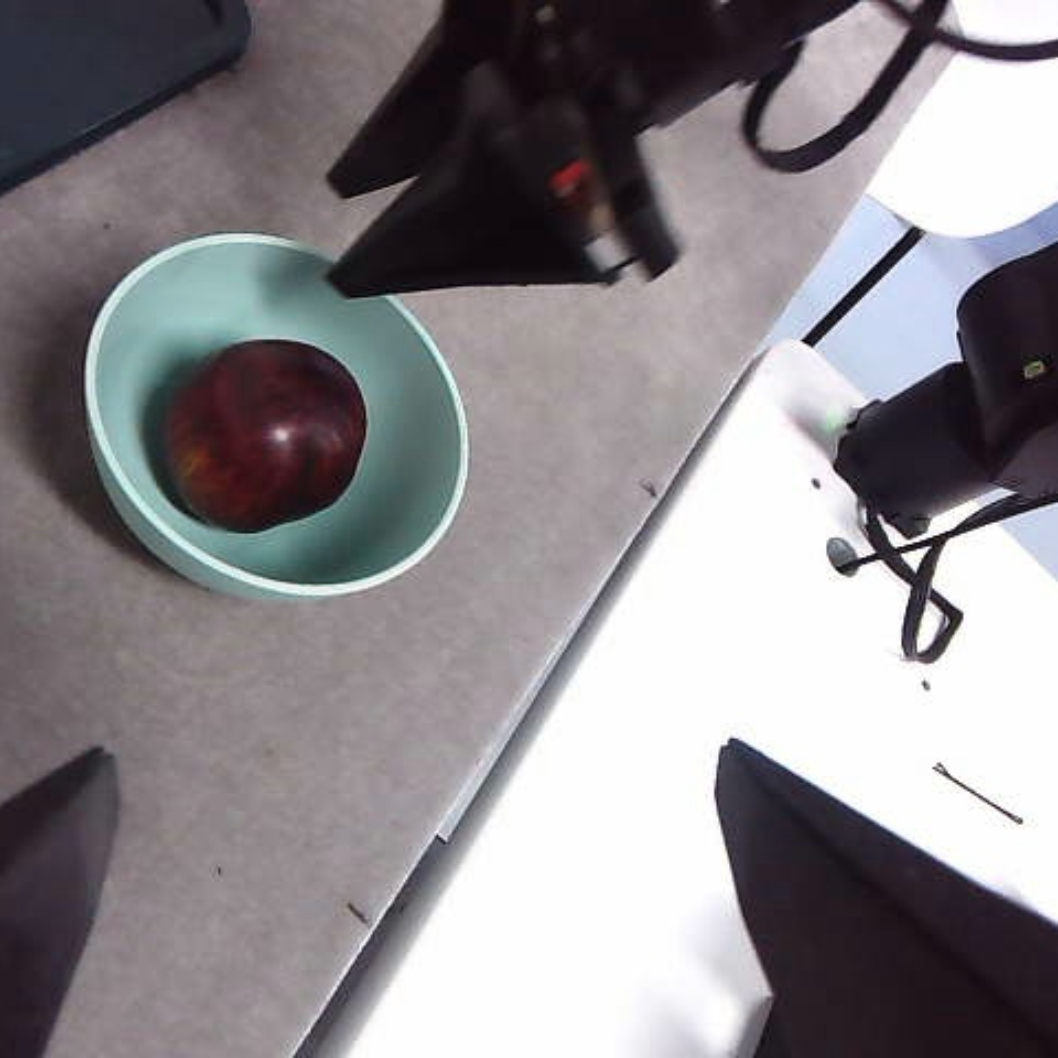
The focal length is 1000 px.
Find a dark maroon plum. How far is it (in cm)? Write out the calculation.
Location: (263, 428)
Opposite edges: (164, 435), (364, 435)
Size in the image = 364 − 164 = 200 px
True size ≈ 6.1 cm
Distance from the camera = focal length × true size ÷ size in the image = 1000 × 6.1 ÷ 200 = 30.5 cm
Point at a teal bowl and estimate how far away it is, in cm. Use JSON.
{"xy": [214, 292], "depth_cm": 32.4}
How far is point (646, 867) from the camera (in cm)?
36.5
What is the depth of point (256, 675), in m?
0.324
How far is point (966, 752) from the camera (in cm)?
46.7
